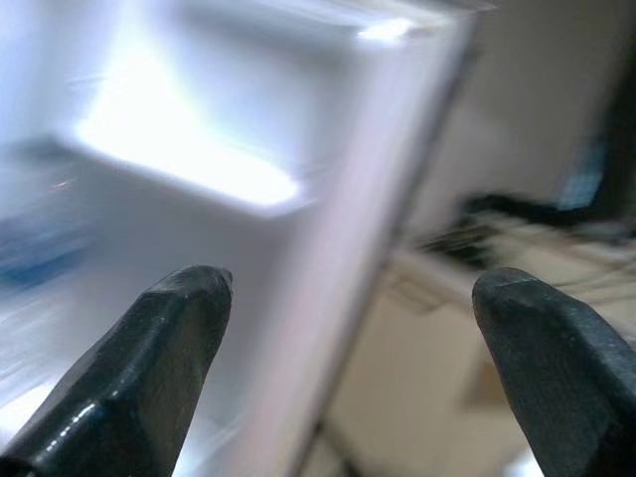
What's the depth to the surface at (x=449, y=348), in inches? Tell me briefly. Seen from the camera, the surface at (x=449, y=348) lies at a depth of 33.2 inches.
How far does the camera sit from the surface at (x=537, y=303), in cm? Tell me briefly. The depth of the surface at (x=537, y=303) is 7.8 centimetres.
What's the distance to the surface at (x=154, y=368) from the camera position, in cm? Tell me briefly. Measured from the camera, the surface at (x=154, y=368) is 6.4 centimetres away.
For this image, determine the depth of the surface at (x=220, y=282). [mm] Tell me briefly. The surface at (x=220, y=282) lies at roughly 93 millimetres from the camera.
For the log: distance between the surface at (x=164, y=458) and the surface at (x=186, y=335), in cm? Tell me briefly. The Euclidean distance from the surface at (x=164, y=458) to the surface at (x=186, y=335) measures 2.1 centimetres.
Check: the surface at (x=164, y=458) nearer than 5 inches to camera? Yep
